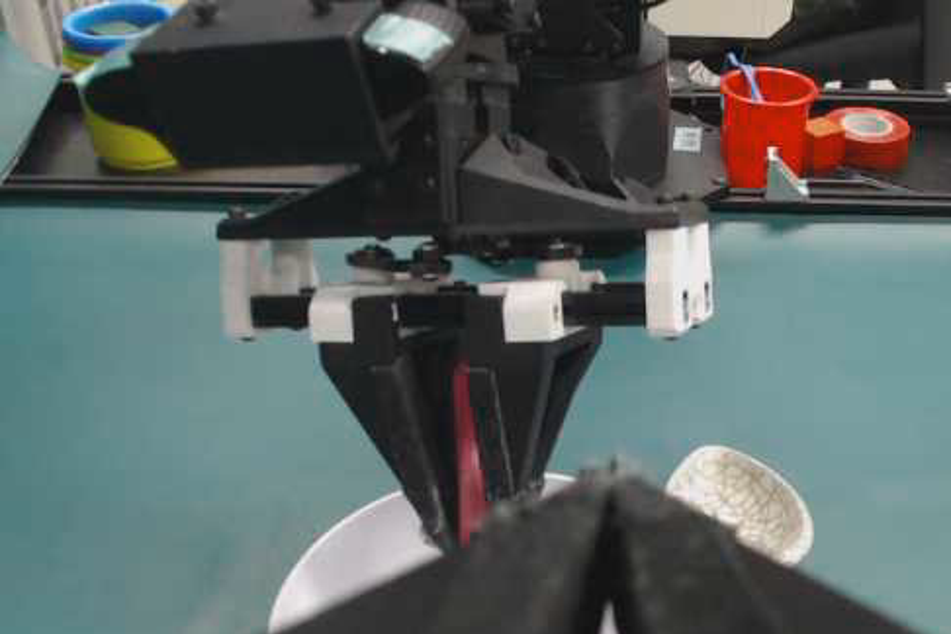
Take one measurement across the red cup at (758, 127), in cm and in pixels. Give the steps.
Actual size ≈ 5.4 cm
Edges: (723, 127), (805, 127)
Size in pixels = 805 - 723 = 82 px
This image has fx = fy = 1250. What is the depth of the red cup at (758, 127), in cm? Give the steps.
Depth = focal length * actual size / size in pixels = 1250 * 5.4 / 82 = 82.3 cm
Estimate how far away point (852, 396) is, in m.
0.64
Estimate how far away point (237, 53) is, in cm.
24.7
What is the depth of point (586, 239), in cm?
33.5
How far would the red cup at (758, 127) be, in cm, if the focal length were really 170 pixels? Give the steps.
Depth = focal length * actual size / size in pixels = 170 * 5.4 / 82 = 11.2 cm
